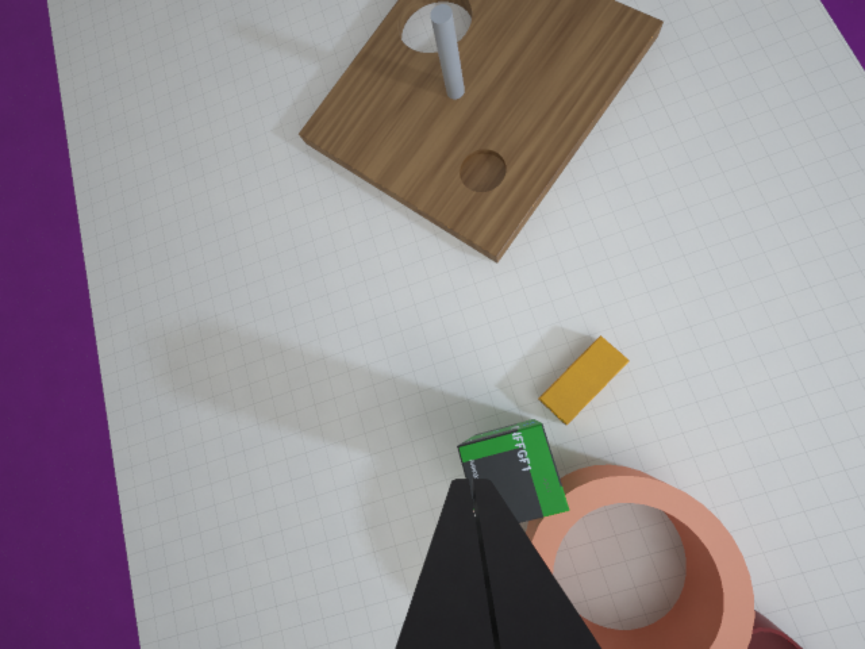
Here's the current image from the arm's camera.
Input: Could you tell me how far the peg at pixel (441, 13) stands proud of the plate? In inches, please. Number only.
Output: 2.5
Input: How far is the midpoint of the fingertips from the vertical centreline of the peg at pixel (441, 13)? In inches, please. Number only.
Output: 9.4
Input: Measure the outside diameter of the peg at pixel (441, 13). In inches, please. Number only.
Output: 0.5
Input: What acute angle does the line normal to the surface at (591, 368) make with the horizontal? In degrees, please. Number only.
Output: 90
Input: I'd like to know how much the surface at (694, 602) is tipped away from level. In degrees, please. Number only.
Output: 90
